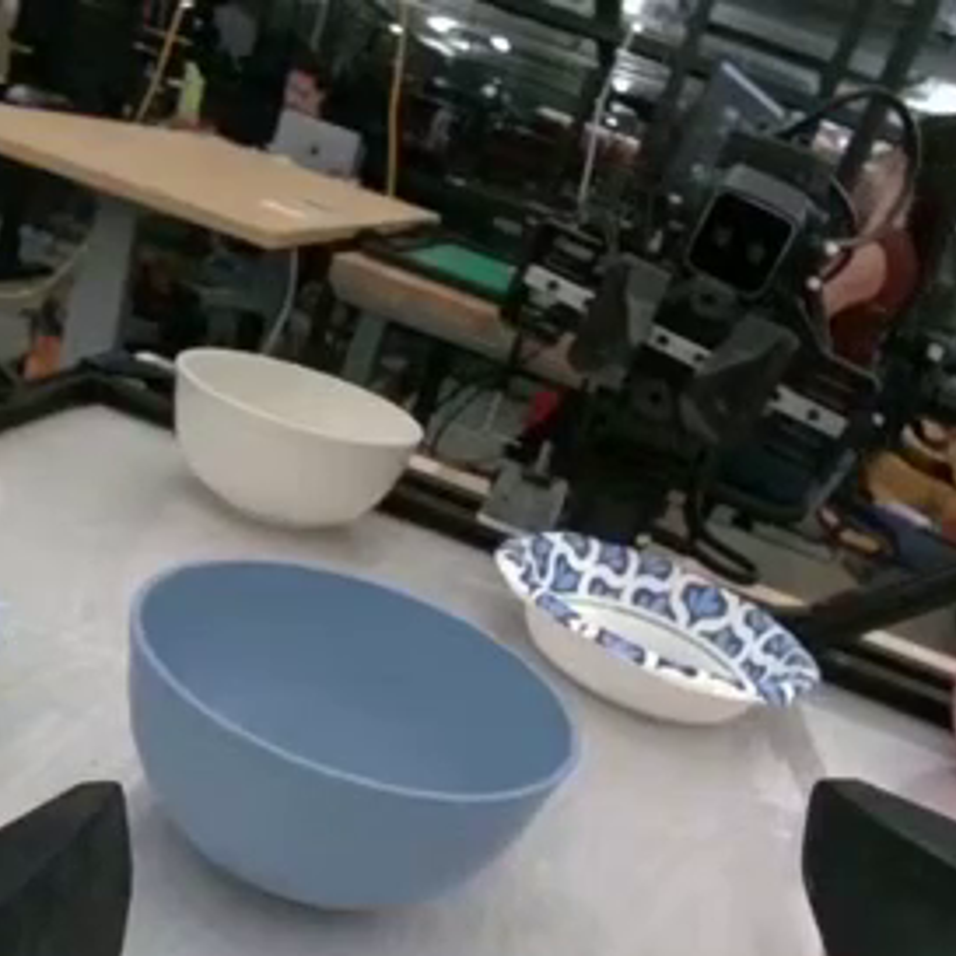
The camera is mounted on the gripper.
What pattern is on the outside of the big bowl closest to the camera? None, its outside is plain
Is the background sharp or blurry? Somewhat blurry
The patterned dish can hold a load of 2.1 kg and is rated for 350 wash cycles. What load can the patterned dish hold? 2.1 kg
Looking at the blue bowl at (348, 733), how wide is it? Give it in cm. Number only. 12.9
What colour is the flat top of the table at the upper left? The table top is light brown, like pale wood.
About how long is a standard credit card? About 8.6 cm
